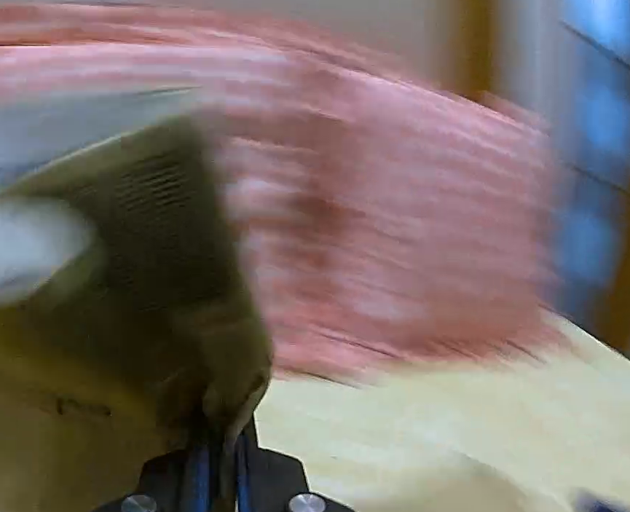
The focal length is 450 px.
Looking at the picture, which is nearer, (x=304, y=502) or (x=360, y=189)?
(x=304, y=502)

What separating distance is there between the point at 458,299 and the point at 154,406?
0.550 meters

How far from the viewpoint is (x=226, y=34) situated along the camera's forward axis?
544 millimetres

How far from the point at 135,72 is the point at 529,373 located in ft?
2.116

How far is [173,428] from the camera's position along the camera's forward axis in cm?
9.7

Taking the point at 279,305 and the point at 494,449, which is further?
the point at 279,305

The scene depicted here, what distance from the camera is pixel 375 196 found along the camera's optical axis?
0.602 meters

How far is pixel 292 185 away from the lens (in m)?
0.545

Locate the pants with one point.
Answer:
[52, 344]

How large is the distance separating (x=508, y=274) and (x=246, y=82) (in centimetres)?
43.8

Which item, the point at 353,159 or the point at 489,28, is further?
the point at 489,28

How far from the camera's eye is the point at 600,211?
1.528m

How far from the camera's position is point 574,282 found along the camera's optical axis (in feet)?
5.111

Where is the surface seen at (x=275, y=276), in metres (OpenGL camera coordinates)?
(-0.046, -0.024, -0.529)

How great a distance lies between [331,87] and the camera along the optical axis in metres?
0.603

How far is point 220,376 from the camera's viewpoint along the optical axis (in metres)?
0.096

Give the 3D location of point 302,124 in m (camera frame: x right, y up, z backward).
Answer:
(-0.011, 0.168, -0.558)

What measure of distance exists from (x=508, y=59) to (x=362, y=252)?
0.531 m
